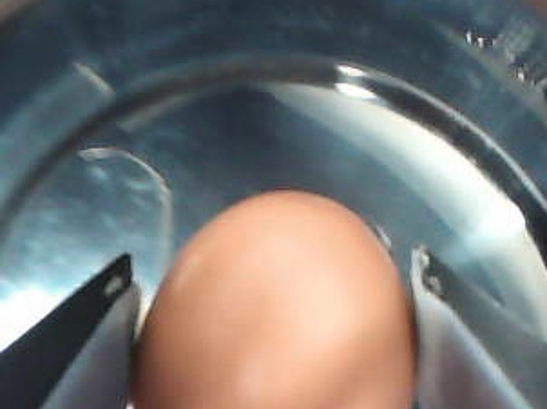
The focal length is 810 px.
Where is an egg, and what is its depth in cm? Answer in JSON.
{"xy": [274, 348], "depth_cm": 10.8}
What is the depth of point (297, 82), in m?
0.19
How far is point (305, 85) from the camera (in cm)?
18.6
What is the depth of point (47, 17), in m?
0.17
